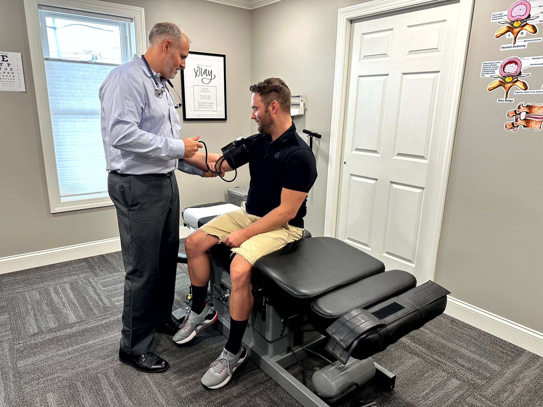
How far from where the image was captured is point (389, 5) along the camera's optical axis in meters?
2.43

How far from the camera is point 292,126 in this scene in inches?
72.5

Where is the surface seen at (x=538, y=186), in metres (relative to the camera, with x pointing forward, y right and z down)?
(1.92, 1.39, -0.09)

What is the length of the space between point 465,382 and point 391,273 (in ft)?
2.38

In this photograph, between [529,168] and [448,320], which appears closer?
[529,168]

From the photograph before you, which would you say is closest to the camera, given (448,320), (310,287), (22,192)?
(310,287)

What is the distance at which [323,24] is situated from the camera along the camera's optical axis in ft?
9.58

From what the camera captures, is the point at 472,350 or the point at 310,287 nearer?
the point at 310,287

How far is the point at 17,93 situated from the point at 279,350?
253cm

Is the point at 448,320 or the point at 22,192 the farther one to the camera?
the point at 22,192

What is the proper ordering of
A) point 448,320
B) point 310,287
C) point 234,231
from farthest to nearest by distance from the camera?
point 448,320, point 234,231, point 310,287

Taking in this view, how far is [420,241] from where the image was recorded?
2506 millimetres

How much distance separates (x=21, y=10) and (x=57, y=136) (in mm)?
882

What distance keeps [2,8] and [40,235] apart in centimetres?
163

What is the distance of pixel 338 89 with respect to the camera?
2.88 metres

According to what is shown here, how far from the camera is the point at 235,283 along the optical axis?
1.65 m

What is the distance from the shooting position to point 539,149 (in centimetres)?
190

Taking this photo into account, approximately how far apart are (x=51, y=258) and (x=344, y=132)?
8.42 ft

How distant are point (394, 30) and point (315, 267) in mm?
1818

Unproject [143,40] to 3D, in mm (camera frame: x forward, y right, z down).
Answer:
(3051, -1060, -1346)

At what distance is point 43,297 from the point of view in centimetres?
247

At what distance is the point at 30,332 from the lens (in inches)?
81.9

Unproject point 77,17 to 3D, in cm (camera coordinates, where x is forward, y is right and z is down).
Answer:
(281, -148, -142)
